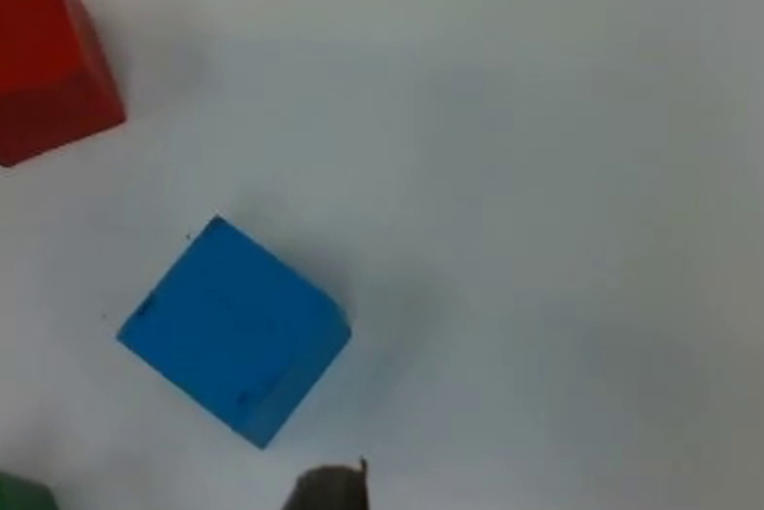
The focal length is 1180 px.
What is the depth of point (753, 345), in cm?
40.9
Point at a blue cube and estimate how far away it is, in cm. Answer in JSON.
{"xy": [236, 329], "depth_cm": 36.9}
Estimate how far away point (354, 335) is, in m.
0.42
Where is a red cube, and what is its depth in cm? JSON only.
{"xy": [24, 78], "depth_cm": 40.0}
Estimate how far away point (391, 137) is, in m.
0.44
